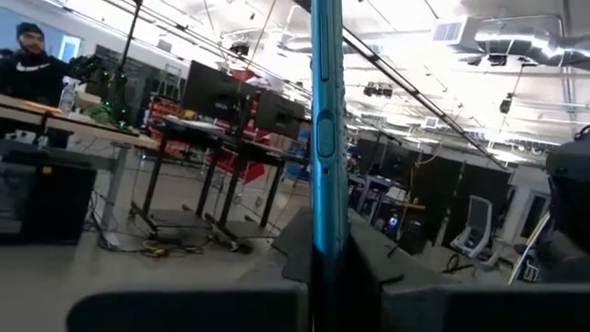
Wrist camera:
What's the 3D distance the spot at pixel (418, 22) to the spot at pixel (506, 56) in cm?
around 120 centimeters
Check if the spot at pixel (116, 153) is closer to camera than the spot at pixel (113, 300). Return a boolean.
false
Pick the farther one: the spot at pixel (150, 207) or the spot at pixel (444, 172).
the spot at pixel (444, 172)
